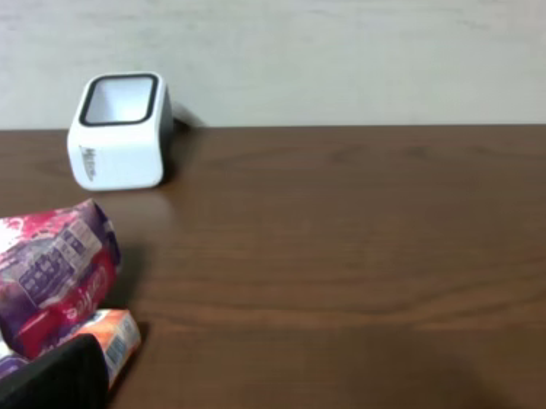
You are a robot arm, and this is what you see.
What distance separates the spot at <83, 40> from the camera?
59.9 cm
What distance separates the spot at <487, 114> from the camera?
58.2 cm
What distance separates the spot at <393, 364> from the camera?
28.9 cm
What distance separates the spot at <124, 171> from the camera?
49.2 cm
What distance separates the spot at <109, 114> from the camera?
50.9 cm
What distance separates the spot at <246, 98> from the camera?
61.2 cm
